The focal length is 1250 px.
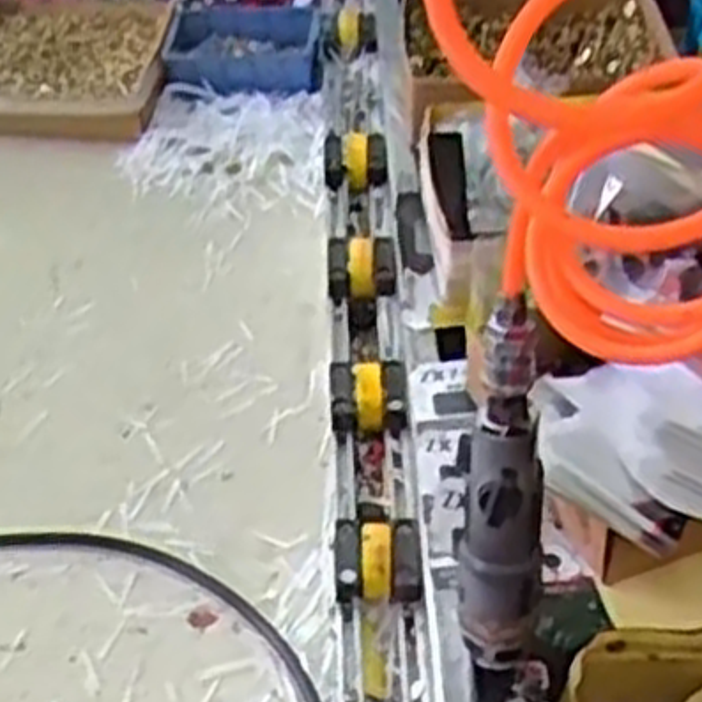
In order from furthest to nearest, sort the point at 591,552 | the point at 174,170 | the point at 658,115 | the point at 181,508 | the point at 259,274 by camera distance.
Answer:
1. the point at 174,170
2. the point at 259,274
3. the point at 181,508
4. the point at 591,552
5. the point at 658,115

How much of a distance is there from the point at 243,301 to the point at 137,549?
26.5cm

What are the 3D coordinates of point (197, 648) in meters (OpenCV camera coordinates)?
(-0.096, 0.186, 0.769)

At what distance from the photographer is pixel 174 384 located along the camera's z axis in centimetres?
95.5

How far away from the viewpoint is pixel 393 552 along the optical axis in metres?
0.753

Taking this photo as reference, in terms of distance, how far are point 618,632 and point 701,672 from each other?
0.232ft

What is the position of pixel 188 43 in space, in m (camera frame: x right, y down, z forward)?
(-0.166, -0.312, 1.284)

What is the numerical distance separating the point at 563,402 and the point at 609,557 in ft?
0.300

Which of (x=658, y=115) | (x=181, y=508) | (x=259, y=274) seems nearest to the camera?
(x=658, y=115)

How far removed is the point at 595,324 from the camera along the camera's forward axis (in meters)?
0.492

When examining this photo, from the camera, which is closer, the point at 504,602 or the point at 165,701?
the point at 504,602

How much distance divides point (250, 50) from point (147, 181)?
19.0cm

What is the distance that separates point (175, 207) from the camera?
3.677 feet

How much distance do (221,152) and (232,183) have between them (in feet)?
0.150

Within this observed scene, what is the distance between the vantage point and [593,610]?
0.683 metres

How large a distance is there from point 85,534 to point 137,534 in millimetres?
35

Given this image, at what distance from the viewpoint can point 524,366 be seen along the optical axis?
564mm

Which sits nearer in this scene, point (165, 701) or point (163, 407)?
point (165, 701)

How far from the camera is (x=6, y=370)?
97.7cm

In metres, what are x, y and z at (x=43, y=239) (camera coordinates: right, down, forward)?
(-0.271, -0.098, 1.096)

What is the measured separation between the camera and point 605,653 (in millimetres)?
678

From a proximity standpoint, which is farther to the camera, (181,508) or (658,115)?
(181,508)

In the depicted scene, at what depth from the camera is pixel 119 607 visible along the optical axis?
2.606 feet
